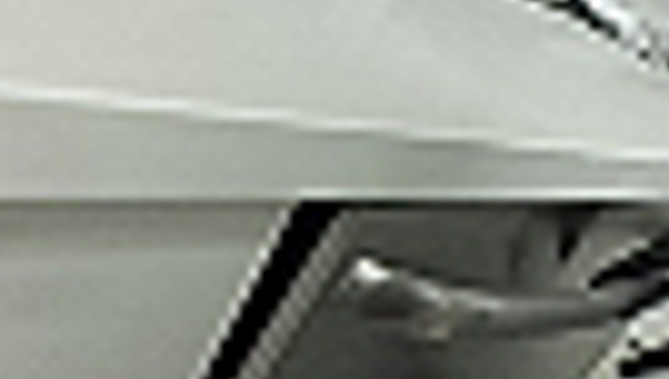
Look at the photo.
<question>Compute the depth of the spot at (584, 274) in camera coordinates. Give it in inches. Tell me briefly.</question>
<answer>Its depth is about 28.7 inches.</answer>
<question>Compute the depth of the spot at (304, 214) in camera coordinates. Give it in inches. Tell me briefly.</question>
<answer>Its depth is about 19.5 inches.</answer>
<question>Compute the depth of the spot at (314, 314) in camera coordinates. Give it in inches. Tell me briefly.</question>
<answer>Its depth is about 20.0 inches.</answer>
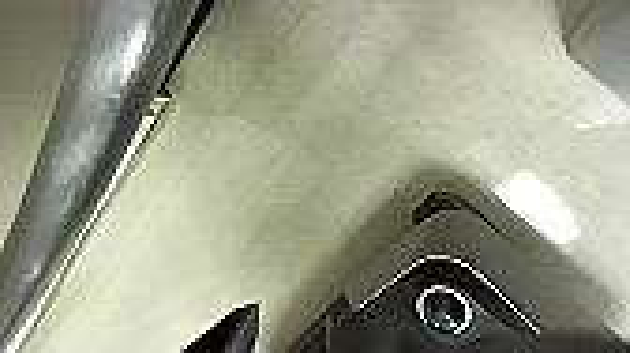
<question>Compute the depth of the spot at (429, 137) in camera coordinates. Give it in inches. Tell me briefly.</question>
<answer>Its depth is about 24.4 inches.</answer>
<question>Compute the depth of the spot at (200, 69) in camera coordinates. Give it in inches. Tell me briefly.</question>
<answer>Its depth is about 33.1 inches.</answer>
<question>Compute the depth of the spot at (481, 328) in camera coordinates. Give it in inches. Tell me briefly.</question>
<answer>Its depth is about 14.0 inches.</answer>
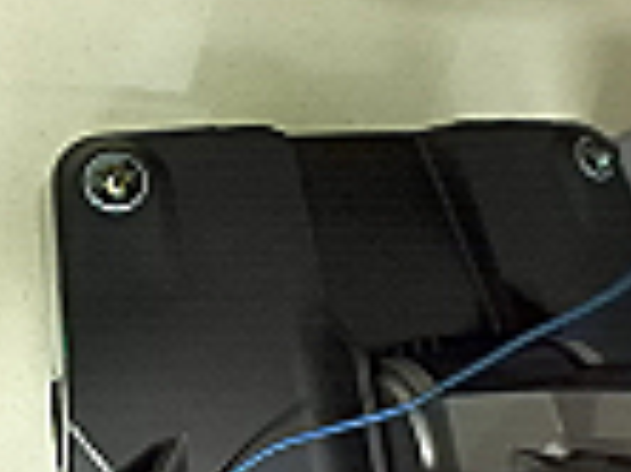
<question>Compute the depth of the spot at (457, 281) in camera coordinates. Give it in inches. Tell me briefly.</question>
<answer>Its depth is about 21.7 inches.</answer>
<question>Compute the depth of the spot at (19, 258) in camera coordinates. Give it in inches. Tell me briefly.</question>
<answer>Its depth is about 25.6 inches.</answer>
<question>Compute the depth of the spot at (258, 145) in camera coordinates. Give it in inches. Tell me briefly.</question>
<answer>Its depth is about 19.4 inches.</answer>
